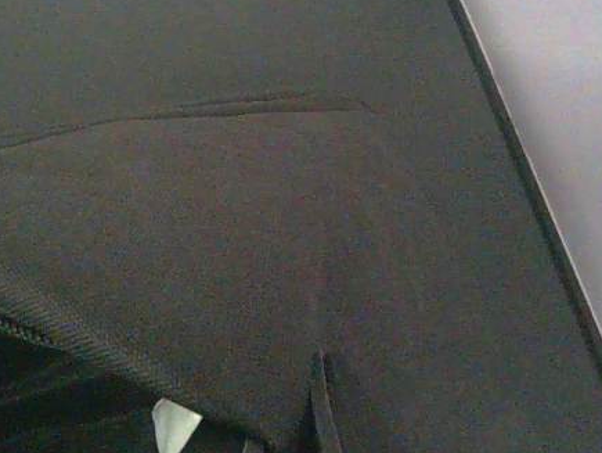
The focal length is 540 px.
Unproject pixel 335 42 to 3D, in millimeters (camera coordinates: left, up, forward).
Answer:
(-34, 184, 533)

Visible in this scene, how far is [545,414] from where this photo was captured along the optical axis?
413mm

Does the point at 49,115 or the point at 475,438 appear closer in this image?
the point at 475,438

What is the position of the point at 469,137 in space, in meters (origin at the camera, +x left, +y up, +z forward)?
(-0.157, 0.083, 0.508)

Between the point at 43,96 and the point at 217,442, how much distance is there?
468 millimetres

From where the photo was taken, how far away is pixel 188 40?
50.9cm

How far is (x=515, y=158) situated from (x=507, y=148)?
0.97 inches

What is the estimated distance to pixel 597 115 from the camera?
469 millimetres

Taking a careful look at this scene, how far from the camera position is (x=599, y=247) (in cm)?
48.6

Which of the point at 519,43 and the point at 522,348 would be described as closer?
the point at 522,348

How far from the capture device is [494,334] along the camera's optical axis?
0.428m

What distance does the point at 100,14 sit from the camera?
1.663ft

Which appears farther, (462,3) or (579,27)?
(462,3)

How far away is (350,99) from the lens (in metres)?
0.504

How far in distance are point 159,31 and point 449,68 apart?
0.947ft

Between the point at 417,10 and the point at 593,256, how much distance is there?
30.0cm

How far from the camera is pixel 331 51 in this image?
527 mm
